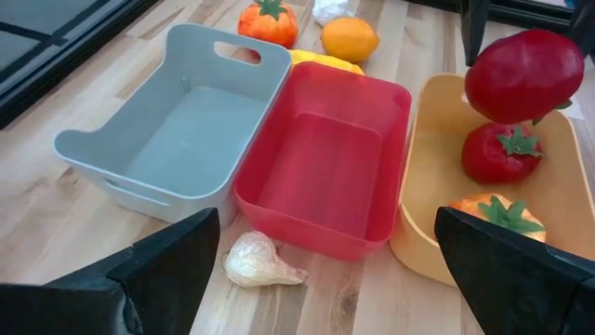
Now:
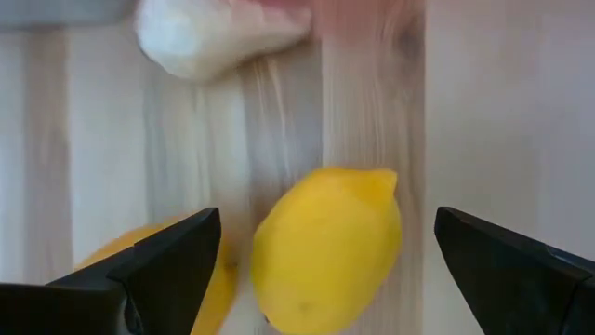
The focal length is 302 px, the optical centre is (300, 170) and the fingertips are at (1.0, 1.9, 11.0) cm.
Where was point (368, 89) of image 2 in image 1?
[324, 323]
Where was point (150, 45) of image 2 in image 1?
[232, 267]
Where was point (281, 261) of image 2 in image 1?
out of view
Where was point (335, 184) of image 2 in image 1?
out of view
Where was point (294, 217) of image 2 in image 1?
out of view
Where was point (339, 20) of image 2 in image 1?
[318, 282]
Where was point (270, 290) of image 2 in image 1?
out of view
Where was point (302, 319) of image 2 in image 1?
out of view
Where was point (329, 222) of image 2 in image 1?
out of view
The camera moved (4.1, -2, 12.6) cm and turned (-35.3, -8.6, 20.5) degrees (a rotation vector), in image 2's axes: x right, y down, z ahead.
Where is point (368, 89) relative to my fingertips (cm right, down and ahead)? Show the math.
In image 1: (324, 323)
Lens distortion: small, but the parallax is too slight for a reliable depth
Depth: about 12.8 cm
Right of the camera = (x - centre x) * depth / focal length = (368 - 300) * 12.8 / 302 = 2.9 cm
Down from the camera = (y - centre y) * depth / focal length = (89 - 170) * 12.8 / 302 = -3.4 cm
From the fingertips = (right, down, depth) - fingertips = (2.9, -3.4, 12.8) - (1.0, 1.9, 11.0) = (1.9, -5.3, 1.8) cm
Would the fingertips close on that exact spot? no
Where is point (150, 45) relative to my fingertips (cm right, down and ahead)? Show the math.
In image 1: (232, 267)
Lens distortion: small
With the camera's turn undone = (232, 267) rotated by (35.3, 8.6, -20.5) degrees = (283, 88)
Parallax in x = 283 - 150 = 133 px
Pixels from centre = 283 - 300 = -17 px
Depth = (focal length * move right - pixels from centre * move ahead) / parallax = (302 * 4.1 - (-17) * 12.6) / 133 = (1238.2 - (-214.2)) / 133 = 1452.4 / 133 = 10.9 cm
Right of the camera = (x - centre x) * depth / focal length = (150 - 300) * 10.9 / 302 = -5.4 cm
Down from the camera = (y - centre y) * depth / focal length = (45 - 170) * 10.9 / 302 = -4.5 cm
From the fingertips = (right, down, depth) - fingertips = (-5.4, -4.5, 10.9) - (1.0, 1.9, 11.0) = (-6.4, -6.4, -0.1) cm
Would the fingertips close on that exact spot? no
